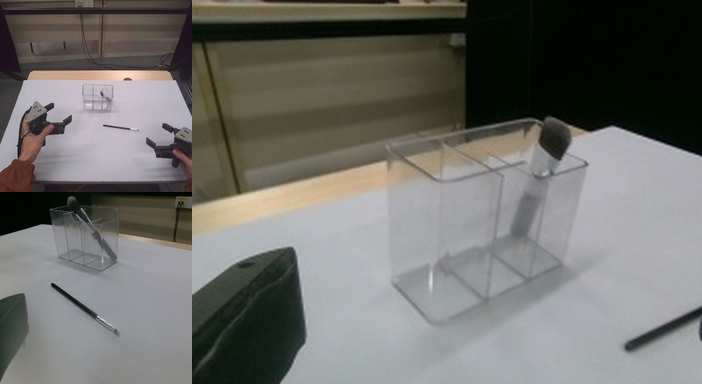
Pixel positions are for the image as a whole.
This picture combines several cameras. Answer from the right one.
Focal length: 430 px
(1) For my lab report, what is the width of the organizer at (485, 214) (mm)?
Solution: 133
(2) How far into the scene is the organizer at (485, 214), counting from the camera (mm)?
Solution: 246
